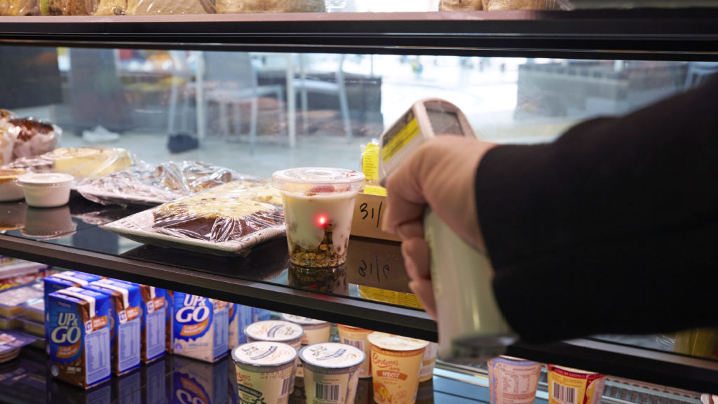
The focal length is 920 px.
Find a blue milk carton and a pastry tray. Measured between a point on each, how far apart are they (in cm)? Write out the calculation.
Blue milk carton: at (79, 337), depth ≈ 110.9 cm
Pastry tray: at (170, 240), depth ≈ 93.8 cm
Difference in the image plane ≈ 18.8 cm
Depth difference = 110.9 - 93.8 = 17.1 cm
Straight-line distance = √(difference in the image plane² + depth difference²) = √(18.8² + 17.1²) = 25.4 cm
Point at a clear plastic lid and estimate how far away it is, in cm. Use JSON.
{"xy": [318, 180], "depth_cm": 87.9}
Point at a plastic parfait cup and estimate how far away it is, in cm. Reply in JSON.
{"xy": [318, 212], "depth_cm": 87.3}
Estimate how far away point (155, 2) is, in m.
0.92
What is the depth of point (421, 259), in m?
0.70
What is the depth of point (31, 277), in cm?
137.4
